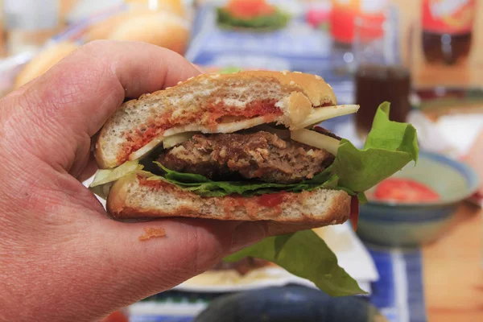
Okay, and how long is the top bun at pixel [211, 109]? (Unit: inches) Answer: 3.8 inches
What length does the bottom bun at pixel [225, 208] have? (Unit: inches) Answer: 3.9 inches
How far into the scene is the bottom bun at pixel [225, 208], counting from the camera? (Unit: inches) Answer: 13.5 inches
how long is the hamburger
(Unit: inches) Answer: 5.2 inches
